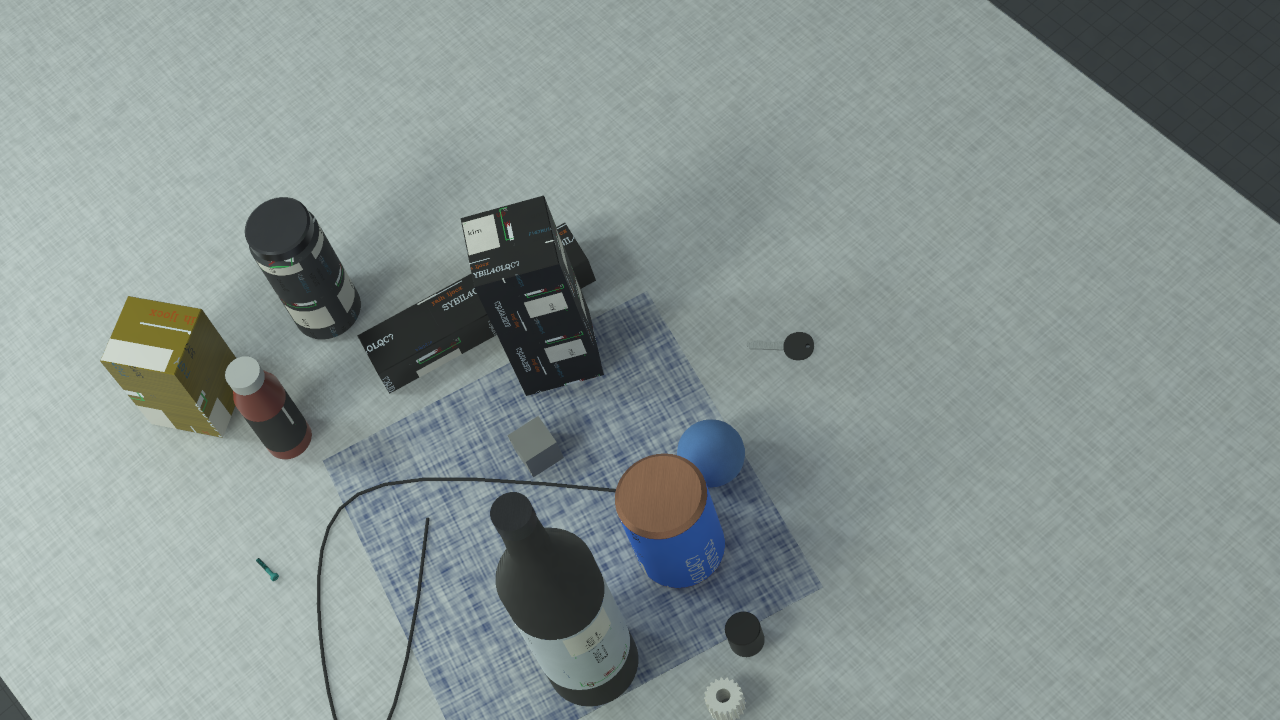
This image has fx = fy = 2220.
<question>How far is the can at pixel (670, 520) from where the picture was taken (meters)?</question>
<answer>1.73</answer>
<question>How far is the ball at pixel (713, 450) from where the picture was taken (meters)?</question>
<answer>1.82</answer>
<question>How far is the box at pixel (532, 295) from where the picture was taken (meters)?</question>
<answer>1.80</answer>
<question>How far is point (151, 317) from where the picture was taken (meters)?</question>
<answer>1.90</answer>
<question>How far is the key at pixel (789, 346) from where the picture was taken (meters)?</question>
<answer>1.91</answer>
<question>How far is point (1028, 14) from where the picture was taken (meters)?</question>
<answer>3.15</answer>
